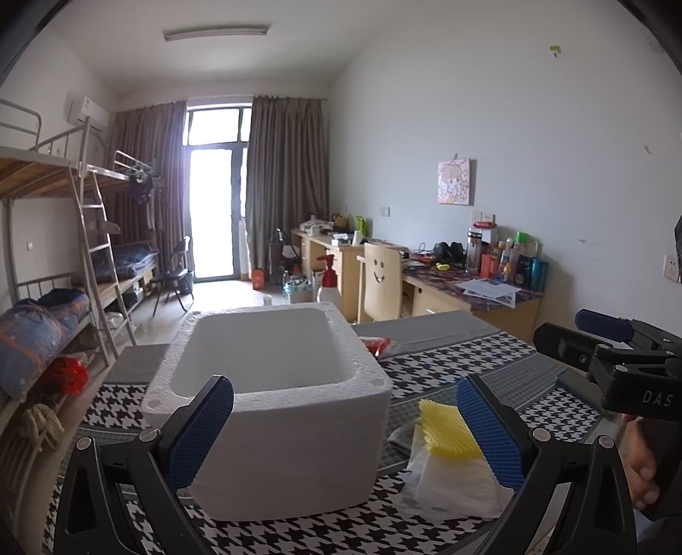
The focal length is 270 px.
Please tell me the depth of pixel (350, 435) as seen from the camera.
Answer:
Its depth is about 16.5 centimeters.
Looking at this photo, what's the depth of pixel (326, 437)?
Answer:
I'd say 16.0 centimeters.
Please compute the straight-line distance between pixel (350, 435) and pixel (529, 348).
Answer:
The distance is about 57.8 centimeters.
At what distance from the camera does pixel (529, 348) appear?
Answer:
52.3 centimeters, roughly.
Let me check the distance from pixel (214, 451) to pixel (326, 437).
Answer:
About 7.9 centimeters, straight-line.
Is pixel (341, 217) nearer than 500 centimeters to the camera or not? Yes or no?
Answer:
yes
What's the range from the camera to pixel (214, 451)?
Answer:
Around 13.9 centimeters.
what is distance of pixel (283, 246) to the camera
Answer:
Roughly 328.7 centimeters from the viewpoint.
